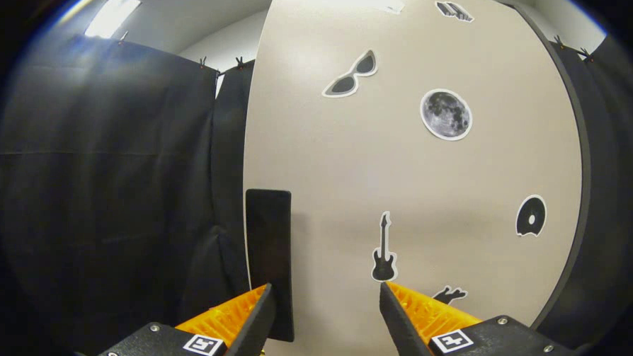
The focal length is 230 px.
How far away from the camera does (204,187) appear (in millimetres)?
1035

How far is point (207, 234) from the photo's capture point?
39.27 inches

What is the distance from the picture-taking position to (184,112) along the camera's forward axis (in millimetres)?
986

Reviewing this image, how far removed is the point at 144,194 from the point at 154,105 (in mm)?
458

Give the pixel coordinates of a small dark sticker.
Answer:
(453,10)

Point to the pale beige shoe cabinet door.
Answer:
(364, 168)

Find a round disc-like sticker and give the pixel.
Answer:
(529,216)

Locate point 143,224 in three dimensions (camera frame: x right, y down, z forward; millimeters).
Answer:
(-733, 209, 758)

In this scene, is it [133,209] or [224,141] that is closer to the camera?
[133,209]

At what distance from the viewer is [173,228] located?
888 millimetres

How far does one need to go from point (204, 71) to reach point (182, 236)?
103.4cm

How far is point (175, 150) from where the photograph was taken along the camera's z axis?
0.937m

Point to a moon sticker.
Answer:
[446, 115]

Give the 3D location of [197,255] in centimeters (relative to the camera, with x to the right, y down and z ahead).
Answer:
(-57.6, 41.4, 94.5)

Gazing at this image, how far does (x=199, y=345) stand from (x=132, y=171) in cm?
98.9

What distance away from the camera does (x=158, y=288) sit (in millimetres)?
752

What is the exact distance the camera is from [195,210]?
38.63 inches

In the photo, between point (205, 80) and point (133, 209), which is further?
point (205, 80)

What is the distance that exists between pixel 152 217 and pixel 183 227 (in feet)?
0.541

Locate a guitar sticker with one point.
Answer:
[384,249]

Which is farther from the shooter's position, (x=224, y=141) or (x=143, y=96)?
(x=224, y=141)

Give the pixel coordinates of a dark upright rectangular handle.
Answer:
[270,245]

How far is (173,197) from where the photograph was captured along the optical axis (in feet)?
2.994
